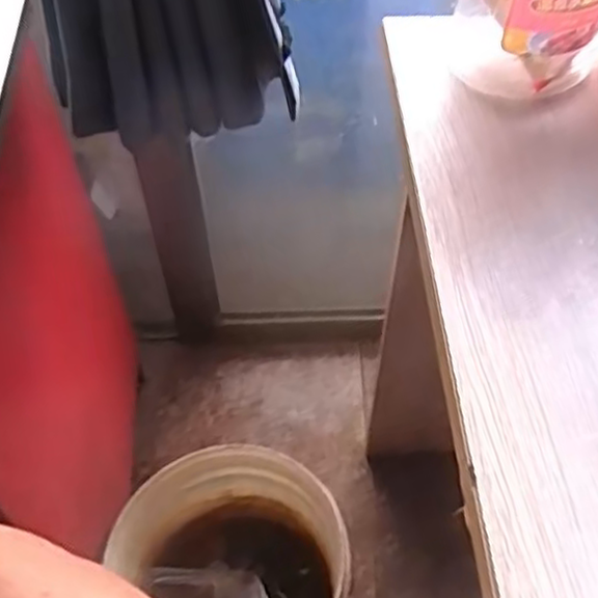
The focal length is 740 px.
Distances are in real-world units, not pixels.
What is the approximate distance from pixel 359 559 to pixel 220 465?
0.895 feet

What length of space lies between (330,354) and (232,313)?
18.2cm

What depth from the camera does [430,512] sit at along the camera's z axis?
3.618 ft

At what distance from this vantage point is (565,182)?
1.538 ft

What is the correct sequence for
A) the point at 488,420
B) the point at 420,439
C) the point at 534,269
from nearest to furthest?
the point at 488,420 < the point at 534,269 < the point at 420,439

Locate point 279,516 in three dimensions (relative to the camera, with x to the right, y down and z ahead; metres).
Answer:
(-0.020, 0.292, 1.065)

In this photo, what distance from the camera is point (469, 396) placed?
1.253 ft

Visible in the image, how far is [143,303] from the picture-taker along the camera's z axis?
1280 millimetres

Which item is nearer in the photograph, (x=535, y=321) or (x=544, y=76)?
(x=535, y=321)

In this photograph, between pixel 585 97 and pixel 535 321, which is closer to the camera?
pixel 535 321

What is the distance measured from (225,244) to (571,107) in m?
0.789

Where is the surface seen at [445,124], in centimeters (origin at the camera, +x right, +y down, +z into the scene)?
(10.2, -12.1, 49.6)

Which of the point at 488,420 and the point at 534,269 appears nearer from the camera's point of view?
the point at 488,420

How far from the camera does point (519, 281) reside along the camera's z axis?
1.379ft

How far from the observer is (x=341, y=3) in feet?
3.652

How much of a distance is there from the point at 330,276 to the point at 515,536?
0.889m

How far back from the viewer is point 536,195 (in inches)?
18.17

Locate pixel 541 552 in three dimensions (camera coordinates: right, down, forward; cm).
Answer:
(11.2, 11.4, 34.4)

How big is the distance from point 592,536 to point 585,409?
0.205 feet

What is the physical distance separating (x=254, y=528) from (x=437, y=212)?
791 millimetres

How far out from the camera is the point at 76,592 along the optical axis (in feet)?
1.075

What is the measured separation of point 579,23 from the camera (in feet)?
1.478

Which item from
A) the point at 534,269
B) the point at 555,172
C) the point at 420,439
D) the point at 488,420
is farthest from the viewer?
the point at 420,439
